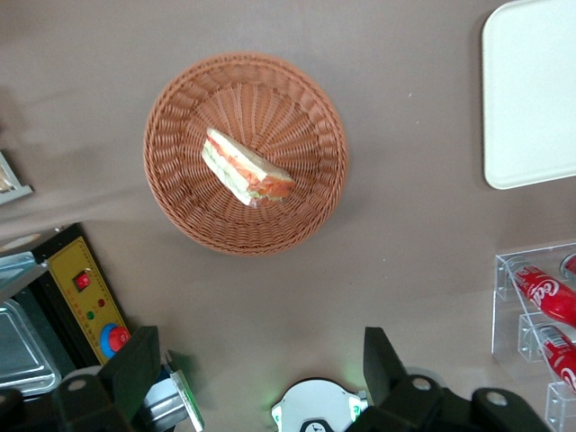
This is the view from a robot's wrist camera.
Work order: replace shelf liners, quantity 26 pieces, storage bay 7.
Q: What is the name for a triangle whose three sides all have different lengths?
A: Scalene triangle
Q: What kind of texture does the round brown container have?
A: Woven wicker
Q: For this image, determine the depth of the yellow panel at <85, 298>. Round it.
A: 22 inches
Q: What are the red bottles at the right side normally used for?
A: Holding a soft drink
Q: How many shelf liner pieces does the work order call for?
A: The work order calls for 26 pieces.
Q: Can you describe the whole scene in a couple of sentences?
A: A grey surface is seen from above, with a wedge-shaped sandwich lying in a round wicker basket. A pale tray and red bottles in a clear rack are on the right, while a black appliance with a yellow control panel is on the left. Dark gripper parts show along the bottom edge.
